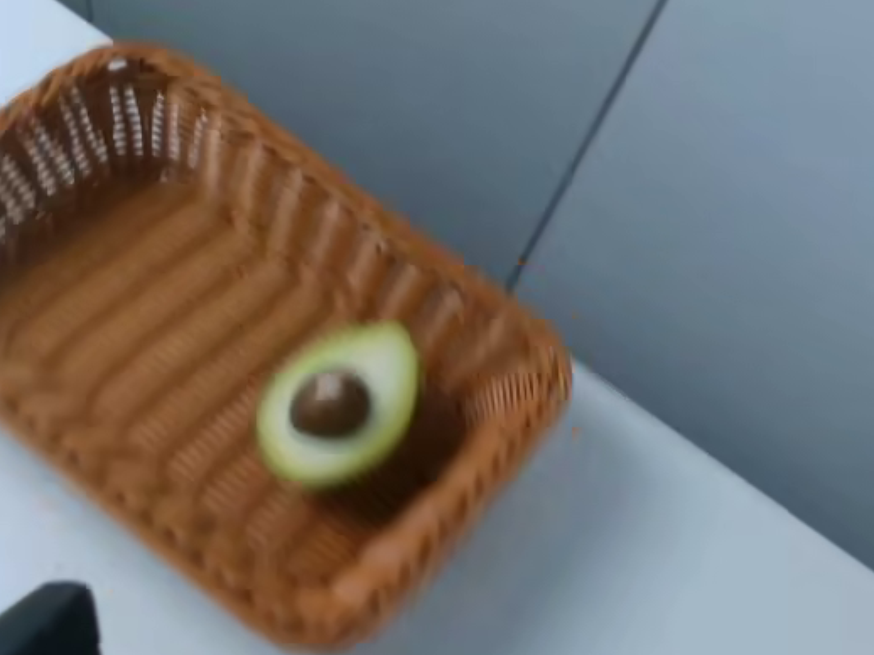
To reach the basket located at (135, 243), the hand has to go left.
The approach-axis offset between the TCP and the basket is 408 millimetres.
